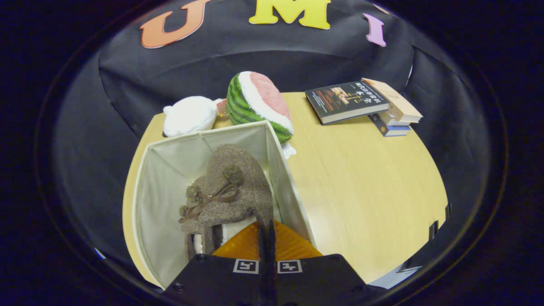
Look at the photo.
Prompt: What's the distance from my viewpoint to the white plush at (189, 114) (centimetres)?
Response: 31.6 centimetres

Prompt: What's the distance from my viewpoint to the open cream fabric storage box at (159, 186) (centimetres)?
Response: 18.3 centimetres

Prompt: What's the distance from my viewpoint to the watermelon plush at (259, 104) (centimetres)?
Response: 29.5 centimetres

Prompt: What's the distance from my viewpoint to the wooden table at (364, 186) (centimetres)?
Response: 29.6 centimetres

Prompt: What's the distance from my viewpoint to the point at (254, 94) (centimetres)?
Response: 30.1 centimetres

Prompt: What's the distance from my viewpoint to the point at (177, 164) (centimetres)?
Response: 23.0 centimetres

